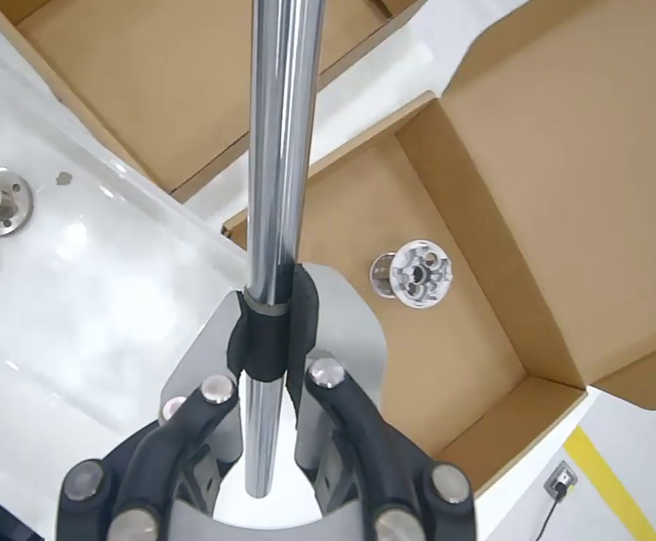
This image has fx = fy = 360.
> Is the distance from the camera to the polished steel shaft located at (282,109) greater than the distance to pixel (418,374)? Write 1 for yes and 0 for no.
0
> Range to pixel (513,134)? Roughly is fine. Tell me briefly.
Its depth is about 0.30 m.
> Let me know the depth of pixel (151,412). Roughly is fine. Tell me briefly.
That's 0.30 m.
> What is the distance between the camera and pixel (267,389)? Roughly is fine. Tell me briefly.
Somewhere near 0.12 m.
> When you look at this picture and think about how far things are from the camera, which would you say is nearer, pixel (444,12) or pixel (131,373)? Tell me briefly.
Pixel (131,373) is in front.
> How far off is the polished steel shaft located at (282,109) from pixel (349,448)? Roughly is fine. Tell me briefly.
About 0.08 m, straight-line.
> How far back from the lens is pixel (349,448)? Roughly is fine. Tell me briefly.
It's 0.08 m away.
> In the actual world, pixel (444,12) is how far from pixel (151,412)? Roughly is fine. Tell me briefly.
Looks like 0.93 m.
